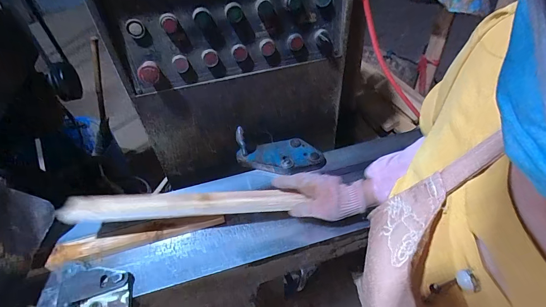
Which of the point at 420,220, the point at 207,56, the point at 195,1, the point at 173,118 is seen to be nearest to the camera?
the point at 420,220

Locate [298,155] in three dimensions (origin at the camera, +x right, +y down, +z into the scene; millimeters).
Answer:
(58, 4, 698)

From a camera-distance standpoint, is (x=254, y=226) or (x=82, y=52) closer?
(x=254, y=226)

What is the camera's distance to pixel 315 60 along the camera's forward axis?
0.646 metres

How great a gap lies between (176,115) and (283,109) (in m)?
0.238

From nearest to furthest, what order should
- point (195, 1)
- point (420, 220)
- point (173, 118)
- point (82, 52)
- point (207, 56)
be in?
point (420, 220)
point (195, 1)
point (207, 56)
point (173, 118)
point (82, 52)

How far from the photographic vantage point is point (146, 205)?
56.9cm

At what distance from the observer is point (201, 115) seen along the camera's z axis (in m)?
0.678

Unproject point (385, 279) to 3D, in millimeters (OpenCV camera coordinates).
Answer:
(101, 113, 279)

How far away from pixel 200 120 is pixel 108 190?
0.641 meters

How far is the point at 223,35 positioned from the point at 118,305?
0.503m

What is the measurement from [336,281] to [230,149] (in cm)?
80.9

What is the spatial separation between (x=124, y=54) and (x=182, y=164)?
0.290 meters

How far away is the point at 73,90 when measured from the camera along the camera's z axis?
2.832 ft

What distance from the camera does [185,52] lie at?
0.565 m

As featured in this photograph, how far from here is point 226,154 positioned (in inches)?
30.25

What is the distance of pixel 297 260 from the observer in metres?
0.627

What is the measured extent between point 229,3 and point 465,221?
0.480m

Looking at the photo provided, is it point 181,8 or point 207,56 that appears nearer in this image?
point 181,8

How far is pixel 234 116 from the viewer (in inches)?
27.73

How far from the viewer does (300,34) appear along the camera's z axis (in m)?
0.599

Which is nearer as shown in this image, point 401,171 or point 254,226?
point 401,171

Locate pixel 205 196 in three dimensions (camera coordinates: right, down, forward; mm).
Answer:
(-130, 82, 598)
